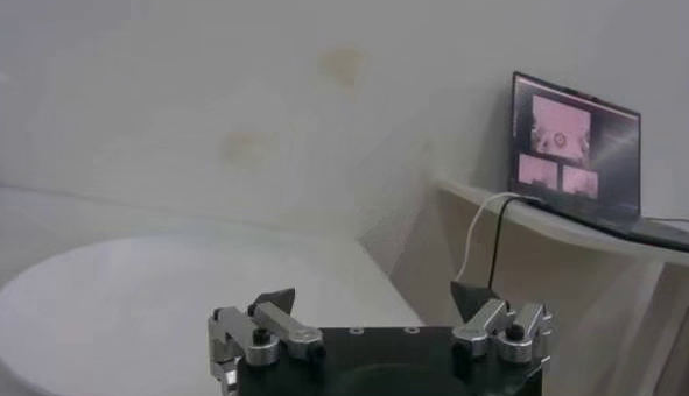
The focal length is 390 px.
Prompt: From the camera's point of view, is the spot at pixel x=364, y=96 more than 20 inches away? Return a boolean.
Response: True

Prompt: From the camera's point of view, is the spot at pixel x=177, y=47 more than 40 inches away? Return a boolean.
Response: False

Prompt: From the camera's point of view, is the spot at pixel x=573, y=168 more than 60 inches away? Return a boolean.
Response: False

